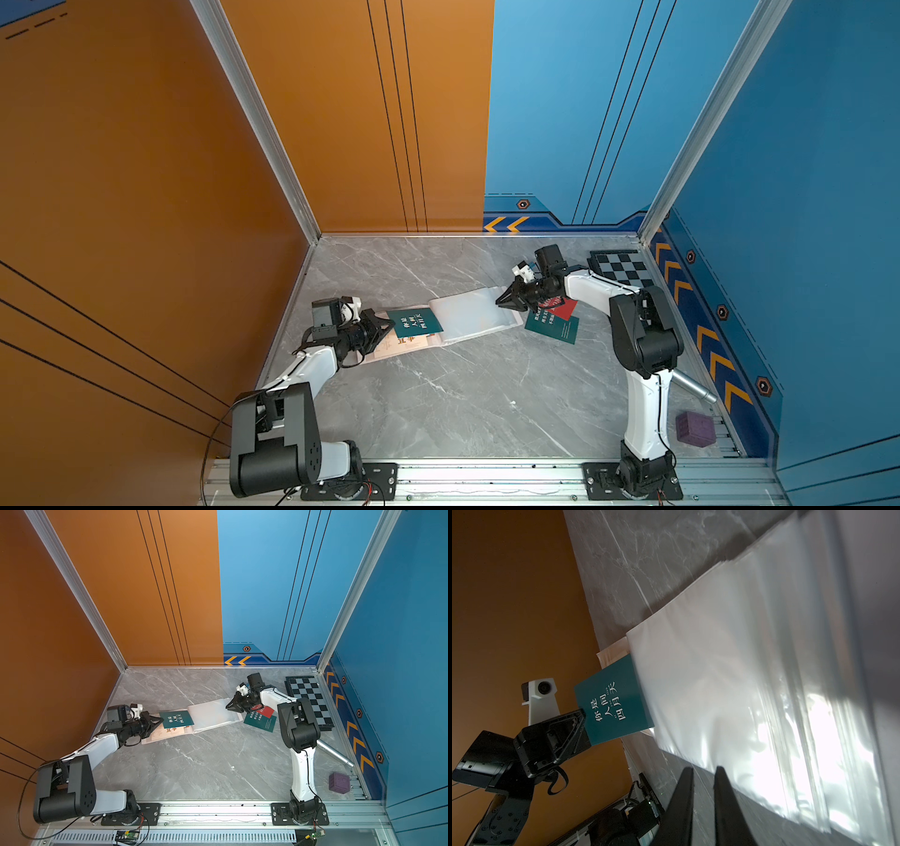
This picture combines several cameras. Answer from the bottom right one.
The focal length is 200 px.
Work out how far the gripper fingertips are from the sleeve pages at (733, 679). The Euclidean distance from the gripper fingertips to the sleeve pages at (733, 679) is 5.8 centimetres.
